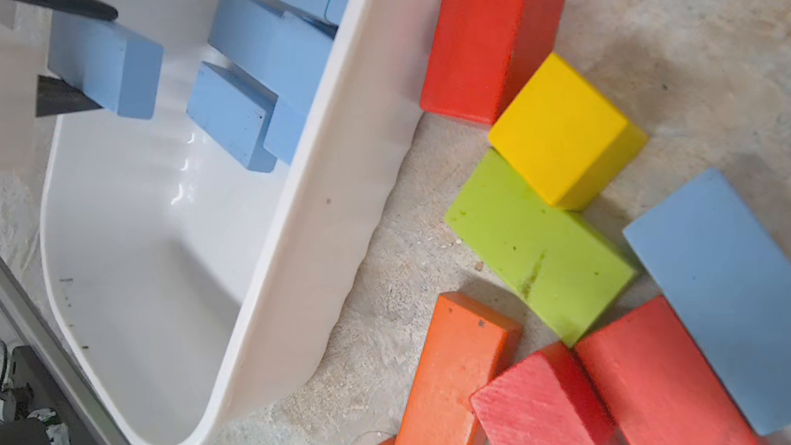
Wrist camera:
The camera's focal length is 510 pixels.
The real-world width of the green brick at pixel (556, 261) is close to 2.9 centimetres.
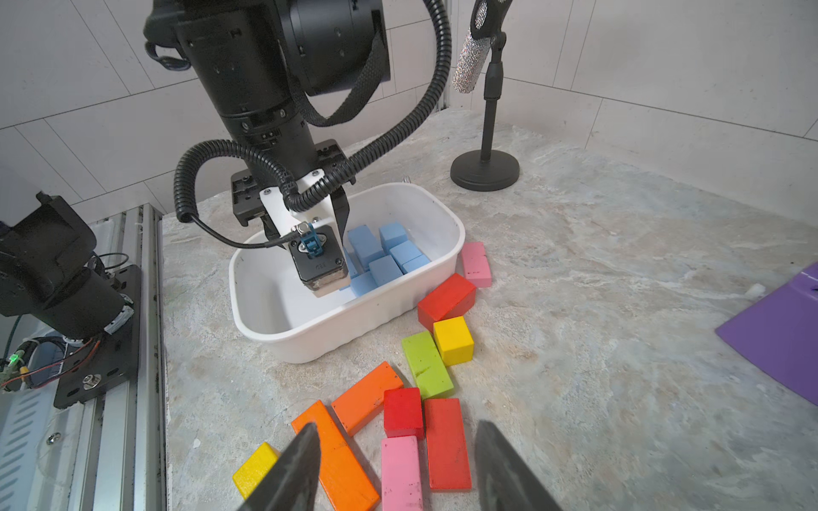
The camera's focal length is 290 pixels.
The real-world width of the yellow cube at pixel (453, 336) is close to 3.3 centimetres.
